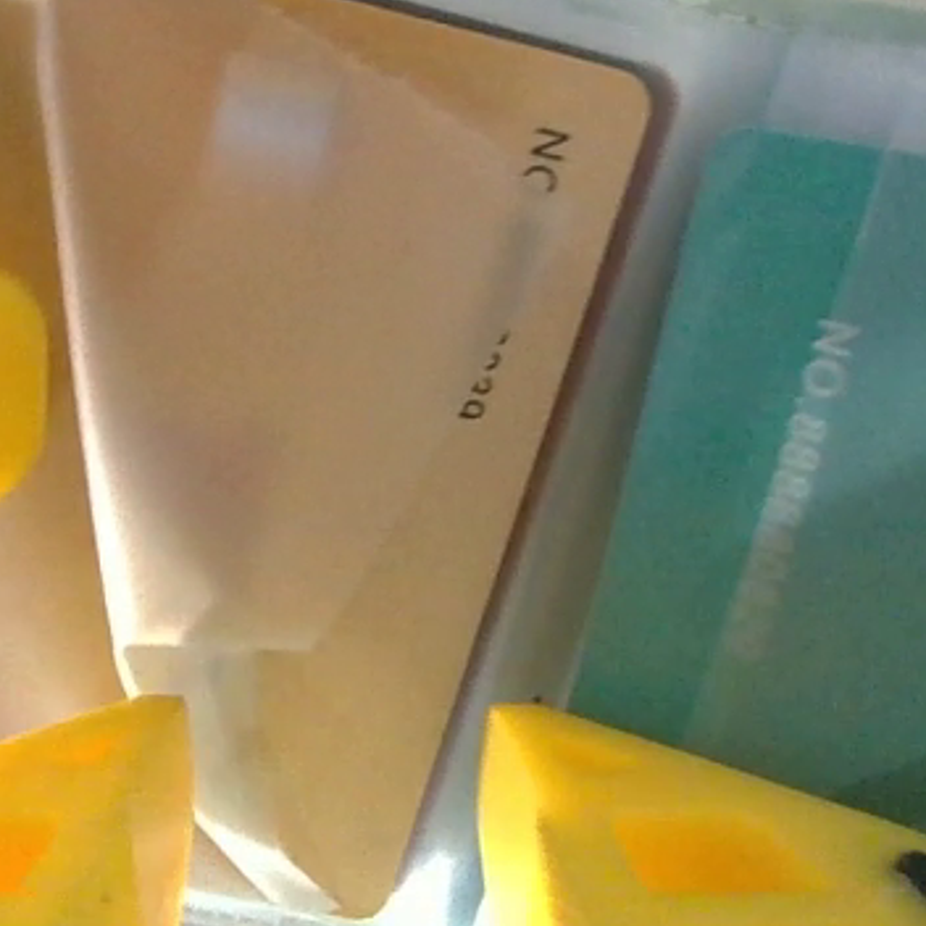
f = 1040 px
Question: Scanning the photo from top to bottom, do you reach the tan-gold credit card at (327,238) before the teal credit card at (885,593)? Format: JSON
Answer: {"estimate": "yes"}

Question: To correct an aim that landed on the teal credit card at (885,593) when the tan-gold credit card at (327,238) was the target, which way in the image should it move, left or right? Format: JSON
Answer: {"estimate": "left"}

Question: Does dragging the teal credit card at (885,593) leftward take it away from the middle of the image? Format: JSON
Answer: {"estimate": "no"}

